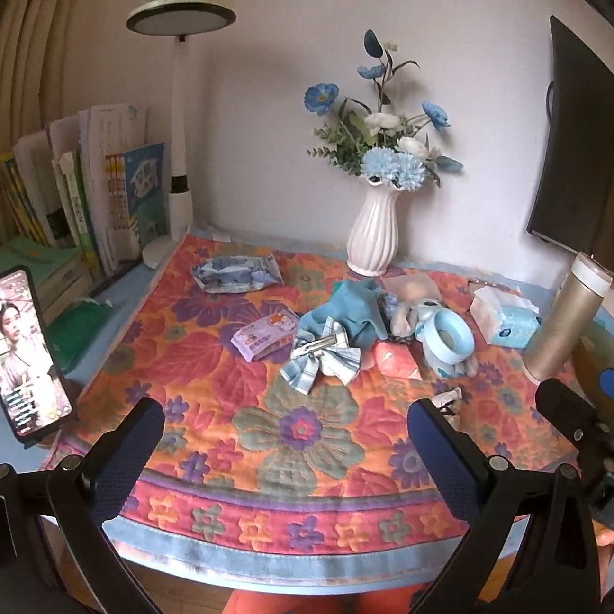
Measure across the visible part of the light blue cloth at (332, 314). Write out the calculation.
Actual span ≈ 8.2 cm
Opposite edges: (303, 315), (379, 313)
Span in pixels = sqrt((379 - 303)^2 + (315 - 313)^2) = 76 px
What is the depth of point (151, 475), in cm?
19.9
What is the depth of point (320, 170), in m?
0.507
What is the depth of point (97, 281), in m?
0.430
